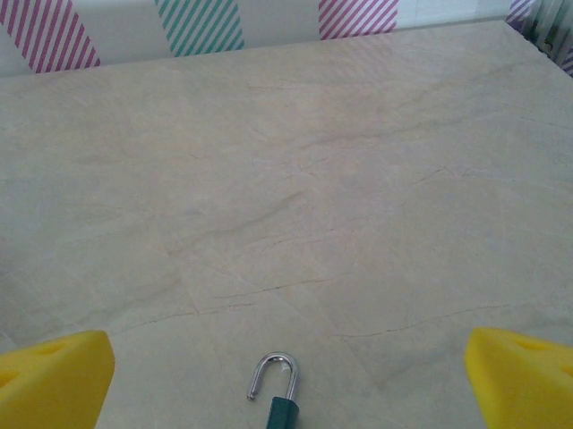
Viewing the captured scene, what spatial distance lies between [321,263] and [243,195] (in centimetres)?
7.7

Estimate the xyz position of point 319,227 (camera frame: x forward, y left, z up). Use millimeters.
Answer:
(218, -23, -7)

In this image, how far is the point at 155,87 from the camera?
14.37 inches

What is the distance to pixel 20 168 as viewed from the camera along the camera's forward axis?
293mm

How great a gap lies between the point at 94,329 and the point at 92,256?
0.05 meters

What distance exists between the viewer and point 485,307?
0.568 ft

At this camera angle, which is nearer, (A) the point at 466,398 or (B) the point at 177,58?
(A) the point at 466,398

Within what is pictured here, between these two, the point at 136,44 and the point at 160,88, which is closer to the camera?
the point at 160,88

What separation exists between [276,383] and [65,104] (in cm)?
35.6

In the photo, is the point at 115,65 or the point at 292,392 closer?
the point at 292,392

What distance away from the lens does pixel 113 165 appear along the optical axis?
0.927 feet

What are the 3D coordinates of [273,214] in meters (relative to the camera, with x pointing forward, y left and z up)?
(0.229, 0.006, 0.001)

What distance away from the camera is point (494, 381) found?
8.2cm

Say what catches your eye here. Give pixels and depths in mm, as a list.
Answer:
- silvery shackle [293, 381]: 158 mm

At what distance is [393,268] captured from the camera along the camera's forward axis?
0.19 m

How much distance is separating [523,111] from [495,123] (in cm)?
3.1

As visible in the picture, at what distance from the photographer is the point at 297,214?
22.7 cm

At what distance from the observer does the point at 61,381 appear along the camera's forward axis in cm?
7.4
